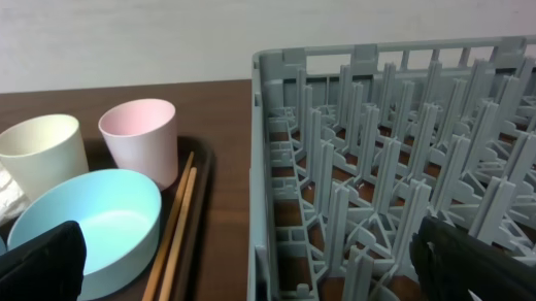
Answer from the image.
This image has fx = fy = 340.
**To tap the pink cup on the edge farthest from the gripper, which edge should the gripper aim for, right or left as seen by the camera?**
Left

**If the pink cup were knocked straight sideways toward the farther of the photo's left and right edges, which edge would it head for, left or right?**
Right

